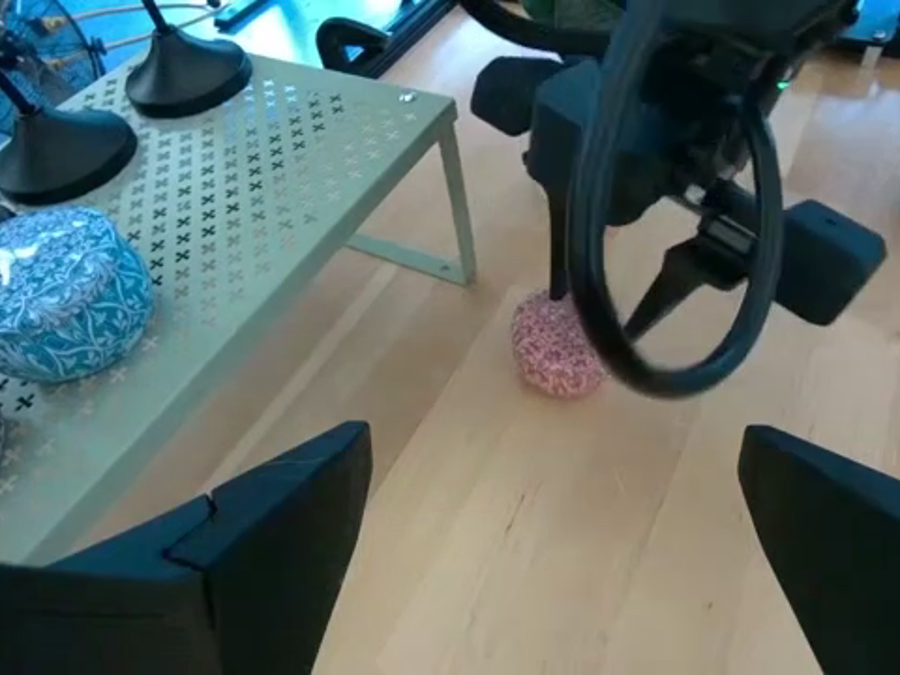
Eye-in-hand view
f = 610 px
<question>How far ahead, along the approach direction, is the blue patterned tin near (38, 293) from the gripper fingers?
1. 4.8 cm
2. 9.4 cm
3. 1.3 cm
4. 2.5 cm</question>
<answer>2. 9.4 cm</answer>
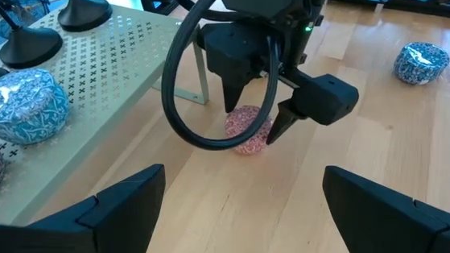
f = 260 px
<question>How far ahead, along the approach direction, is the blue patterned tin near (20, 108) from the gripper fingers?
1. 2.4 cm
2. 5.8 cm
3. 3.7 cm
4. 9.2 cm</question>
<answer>4. 9.2 cm</answer>
